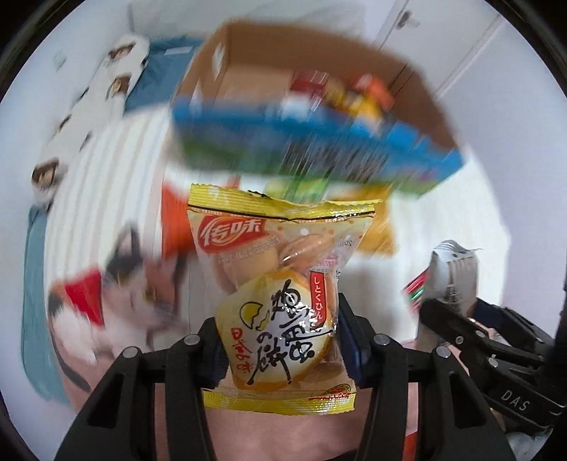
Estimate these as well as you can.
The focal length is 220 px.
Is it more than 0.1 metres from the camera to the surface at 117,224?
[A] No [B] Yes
[B]
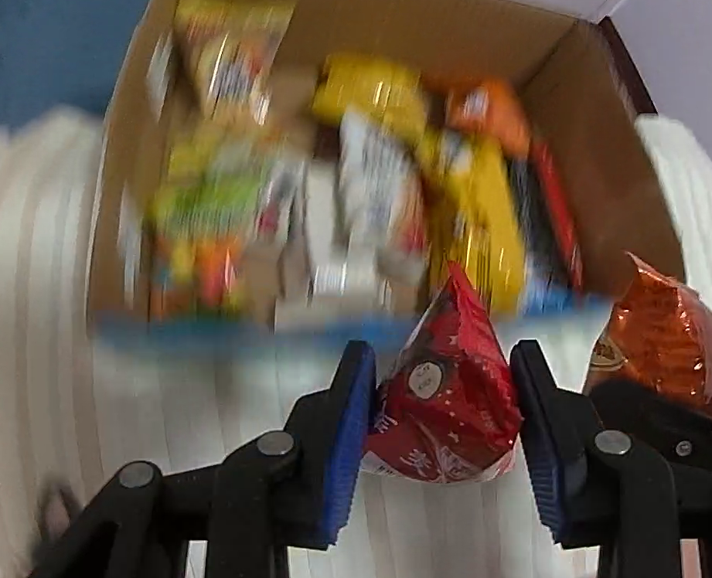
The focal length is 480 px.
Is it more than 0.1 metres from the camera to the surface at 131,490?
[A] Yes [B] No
[B]
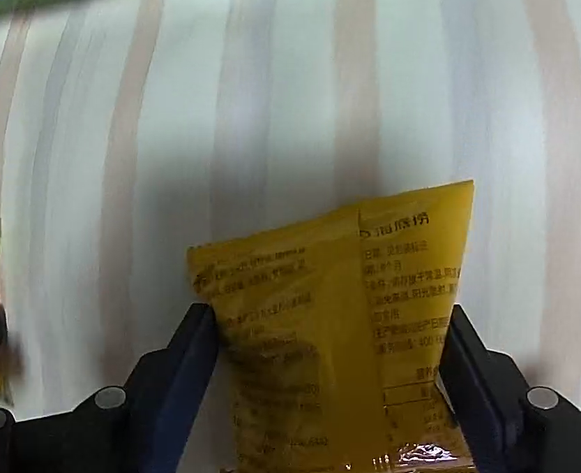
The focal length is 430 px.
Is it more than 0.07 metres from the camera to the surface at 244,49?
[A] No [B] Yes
[B]
